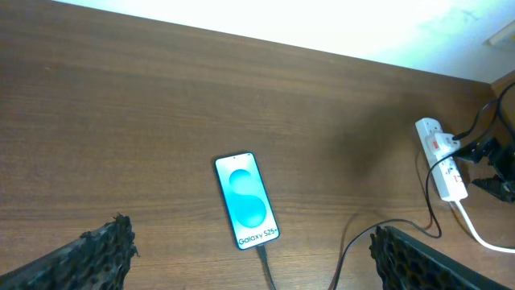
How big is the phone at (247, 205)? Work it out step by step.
True size ≈ 15.8 cm
Endpoints: (232, 155), (259, 244)
Size in the image = √((259 − 232)² + (244 − 155)²) = 93 px
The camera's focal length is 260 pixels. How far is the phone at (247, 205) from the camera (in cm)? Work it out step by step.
Distance from the camera = focal length × true size ÷ size in the image = 260 × 15.8 ÷ 93 = 44.2 cm
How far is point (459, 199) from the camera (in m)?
0.587
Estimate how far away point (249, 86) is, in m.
0.561
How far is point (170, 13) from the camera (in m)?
0.545
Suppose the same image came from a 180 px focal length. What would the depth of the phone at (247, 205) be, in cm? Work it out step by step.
Distance from the camera = focal length × true size ÷ size in the image = 180 × 15.8 ÷ 93 = 30.6 cm
